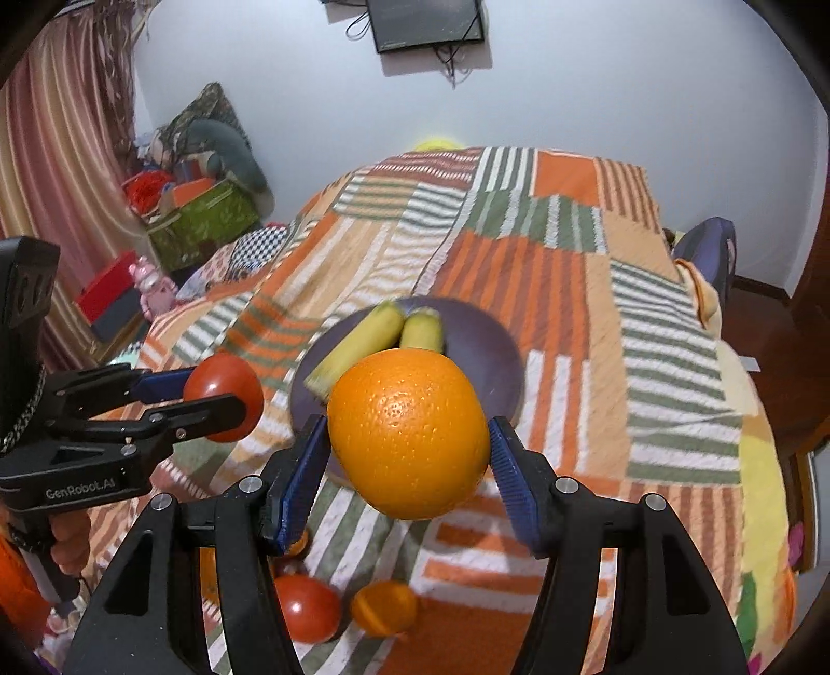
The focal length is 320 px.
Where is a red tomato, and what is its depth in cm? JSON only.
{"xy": [223, 373], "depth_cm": 15.1}
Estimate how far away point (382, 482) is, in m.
0.09
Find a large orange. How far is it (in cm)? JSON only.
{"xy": [407, 425], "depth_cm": 9.3}
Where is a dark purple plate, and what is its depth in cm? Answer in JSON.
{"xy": [480, 345], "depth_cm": 26.9}
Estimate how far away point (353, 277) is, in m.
0.41
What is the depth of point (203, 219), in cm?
118.0
